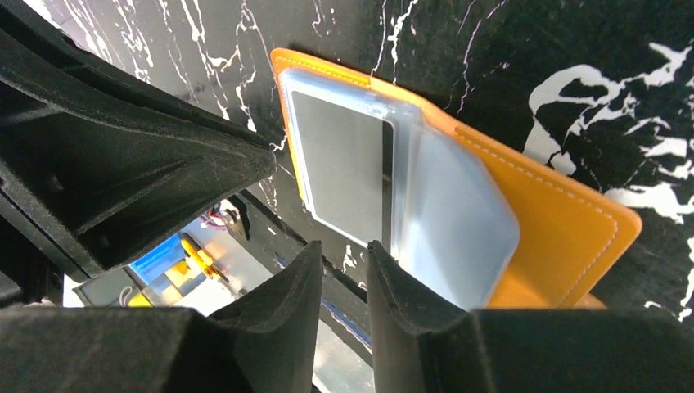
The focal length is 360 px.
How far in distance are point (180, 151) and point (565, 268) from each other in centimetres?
14.0

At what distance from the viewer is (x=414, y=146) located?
0.136 metres

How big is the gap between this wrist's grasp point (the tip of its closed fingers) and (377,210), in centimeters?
3.2

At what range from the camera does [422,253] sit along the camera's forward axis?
16.1cm

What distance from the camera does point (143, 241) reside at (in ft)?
0.452

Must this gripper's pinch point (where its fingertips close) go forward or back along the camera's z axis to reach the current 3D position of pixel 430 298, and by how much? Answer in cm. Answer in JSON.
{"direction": "back", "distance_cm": 6.5}

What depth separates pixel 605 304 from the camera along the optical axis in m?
0.130

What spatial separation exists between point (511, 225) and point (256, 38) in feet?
0.494

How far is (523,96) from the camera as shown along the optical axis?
0.107 meters

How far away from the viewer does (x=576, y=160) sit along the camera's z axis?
0.107m

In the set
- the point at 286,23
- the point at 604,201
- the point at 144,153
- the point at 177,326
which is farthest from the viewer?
the point at 286,23

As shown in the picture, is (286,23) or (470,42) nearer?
(470,42)

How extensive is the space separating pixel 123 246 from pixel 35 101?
0.061 meters

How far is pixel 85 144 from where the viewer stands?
113 millimetres

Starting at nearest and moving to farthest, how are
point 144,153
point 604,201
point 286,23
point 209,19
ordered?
point 604,201 < point 144,153 < point 286,23 < point 209,19

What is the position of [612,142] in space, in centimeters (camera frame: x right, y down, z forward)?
(7.4, -1.6, 9.7)

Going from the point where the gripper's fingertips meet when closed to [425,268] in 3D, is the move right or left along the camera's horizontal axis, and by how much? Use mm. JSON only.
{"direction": "right", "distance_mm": 38}

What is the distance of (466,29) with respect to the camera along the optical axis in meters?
0.106

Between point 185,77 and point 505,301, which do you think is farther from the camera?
point 185,77

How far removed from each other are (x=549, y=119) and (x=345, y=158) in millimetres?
84

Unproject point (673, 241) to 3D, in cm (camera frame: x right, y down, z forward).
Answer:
(9.4, 1.2, 10.2)

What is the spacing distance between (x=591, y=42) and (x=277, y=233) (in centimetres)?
30.8

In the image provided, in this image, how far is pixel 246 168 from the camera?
15.5 cm

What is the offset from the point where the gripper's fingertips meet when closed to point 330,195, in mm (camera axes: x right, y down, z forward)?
(-7, -22, 42)

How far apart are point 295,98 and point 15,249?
0.370ft

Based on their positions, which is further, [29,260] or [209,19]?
[209,19]

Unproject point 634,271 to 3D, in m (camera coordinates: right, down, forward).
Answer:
(0.094, 0.023, 0.115)
